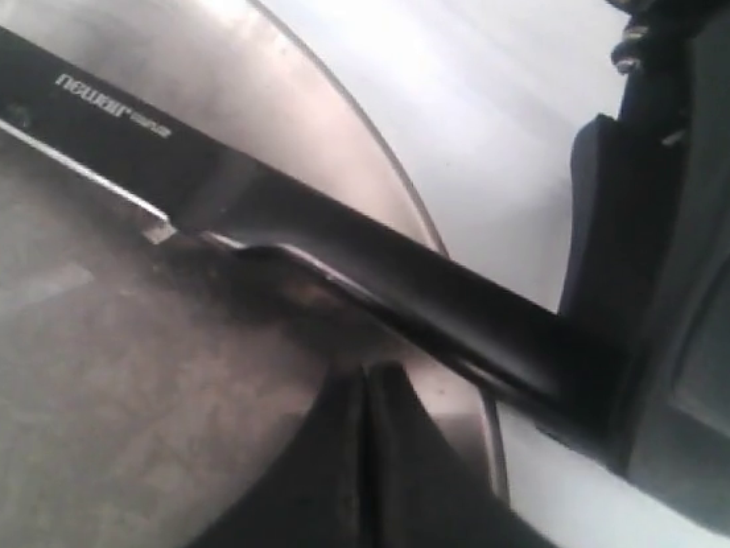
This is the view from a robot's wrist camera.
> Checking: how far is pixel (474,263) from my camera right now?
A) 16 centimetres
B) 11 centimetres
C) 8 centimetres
A)
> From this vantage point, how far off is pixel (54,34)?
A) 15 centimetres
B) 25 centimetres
A)
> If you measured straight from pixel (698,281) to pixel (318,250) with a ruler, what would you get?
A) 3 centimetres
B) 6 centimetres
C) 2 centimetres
B)
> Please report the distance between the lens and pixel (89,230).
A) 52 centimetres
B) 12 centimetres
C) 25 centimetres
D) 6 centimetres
B)
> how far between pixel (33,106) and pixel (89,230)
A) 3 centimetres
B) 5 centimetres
A)
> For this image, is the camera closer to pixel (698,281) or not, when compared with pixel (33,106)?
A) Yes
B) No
A)
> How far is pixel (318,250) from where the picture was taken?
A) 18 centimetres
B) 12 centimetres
B)
